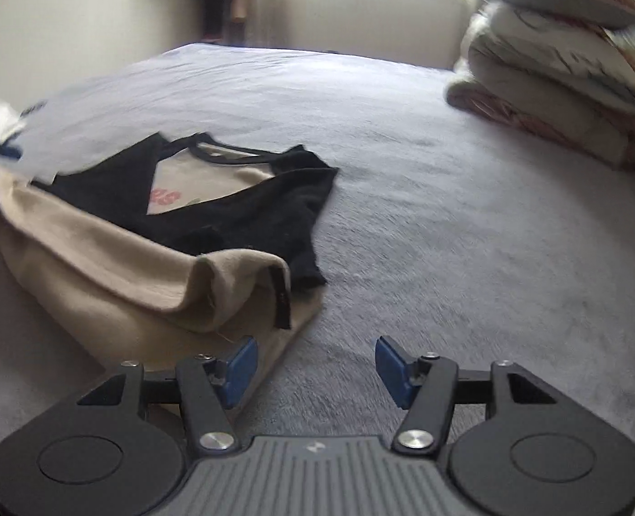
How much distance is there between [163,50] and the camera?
1.972 metres

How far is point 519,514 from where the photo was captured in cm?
3.3

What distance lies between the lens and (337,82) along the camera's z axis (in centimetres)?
80.0

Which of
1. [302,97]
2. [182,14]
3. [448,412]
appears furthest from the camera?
[182,14]

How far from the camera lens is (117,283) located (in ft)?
0.530

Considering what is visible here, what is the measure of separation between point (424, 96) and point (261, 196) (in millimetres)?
643

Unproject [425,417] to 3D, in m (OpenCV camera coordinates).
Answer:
(0.023, 0.034, 0.063)

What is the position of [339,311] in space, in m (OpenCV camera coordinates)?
(0.014, 0.035, 0.219)

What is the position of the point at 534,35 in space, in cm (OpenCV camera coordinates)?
(44.1, -45.2, 46.4)

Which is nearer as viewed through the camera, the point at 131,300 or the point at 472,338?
the point at 131,300

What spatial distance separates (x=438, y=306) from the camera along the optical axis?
0.735ft

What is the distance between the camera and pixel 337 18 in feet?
6.777

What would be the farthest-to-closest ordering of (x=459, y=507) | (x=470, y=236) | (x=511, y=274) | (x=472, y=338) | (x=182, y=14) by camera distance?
(x=182, y=14)
(x=470, y=236)
(x=511, y=274)
(x=472, y=338)
(x=459, y=507)

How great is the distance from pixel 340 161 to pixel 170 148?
0.228 metres

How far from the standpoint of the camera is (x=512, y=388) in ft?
0.249

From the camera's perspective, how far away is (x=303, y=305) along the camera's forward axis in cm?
21.1

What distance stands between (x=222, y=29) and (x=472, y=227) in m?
2.695

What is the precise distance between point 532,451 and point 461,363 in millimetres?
152

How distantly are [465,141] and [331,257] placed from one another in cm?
38.7

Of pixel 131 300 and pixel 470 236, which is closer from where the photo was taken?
pixel 131 300

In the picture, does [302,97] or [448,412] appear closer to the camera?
[448,412]

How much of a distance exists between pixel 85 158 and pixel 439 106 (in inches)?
28.21

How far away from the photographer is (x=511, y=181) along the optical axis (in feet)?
1.284
